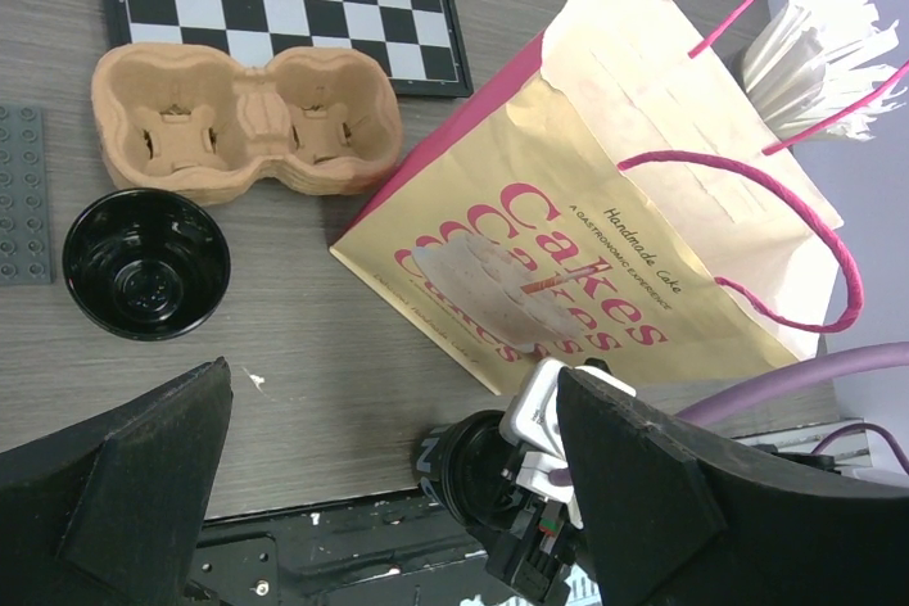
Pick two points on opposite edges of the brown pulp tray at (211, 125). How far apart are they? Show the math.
Real size ~ 21.1 cm
Edges: (97, 120), (401, 129)
Apparent size = sqrt((401 - 97)**2 + (129 - 120)**2) = 304 px
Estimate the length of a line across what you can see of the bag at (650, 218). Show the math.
Real size ~ 29.5 cm
Edges: (481, 380), (758, 116)
Apparent size = sqrt((758 - 481)**2 + (380 - 116)**2) = 383 px
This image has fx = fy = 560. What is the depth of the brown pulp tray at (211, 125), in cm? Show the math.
Distance from the camera = focal length * real size / apparent size = 560 * 21.1 / 304 = 38.9 cm
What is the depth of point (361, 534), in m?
0.450
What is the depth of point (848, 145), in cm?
76.2
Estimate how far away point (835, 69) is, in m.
0.508
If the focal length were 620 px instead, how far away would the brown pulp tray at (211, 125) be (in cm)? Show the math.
Distance from the camera = focal length * real size / apparent size = 620 * 21.1 / 304 = 43.0 cm
